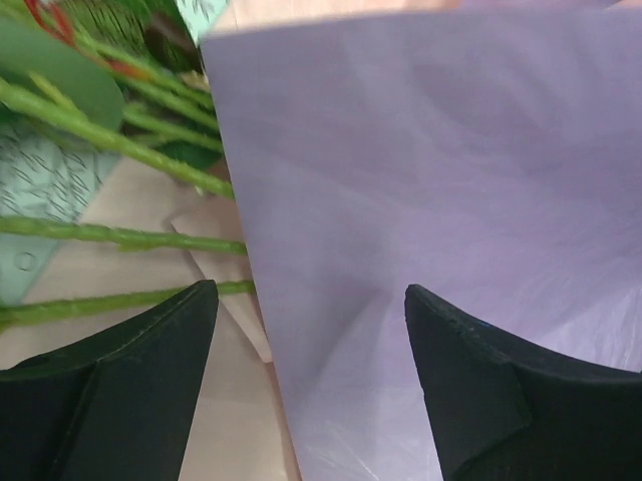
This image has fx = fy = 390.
Determine whether the point at (533, 405) is positioned farther from the camera than the point at (446, 286). Write 1 for yes and 0 for no. 0
is the point at (378, 78) behind the point at (175, 64) depth-wise
Write 1 for yes and 0 for no. 1
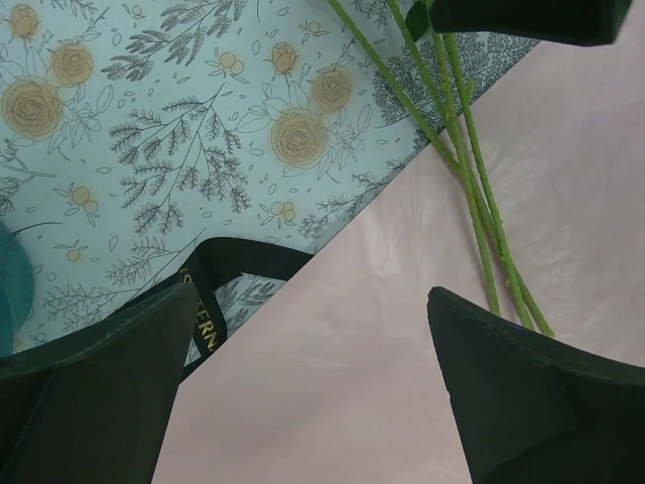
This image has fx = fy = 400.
is the point at (242, 439) behind the point at (104, 433) depth-wise
Write 1 for yes and 0 for no. 1
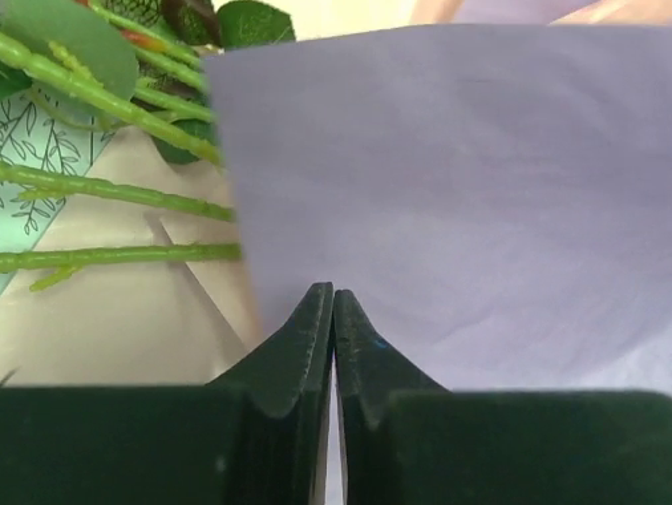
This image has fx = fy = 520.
is the point at (465, 354) behind the point at (428, 120) depth-wise
Write 1 for yes and 0 for no. 1
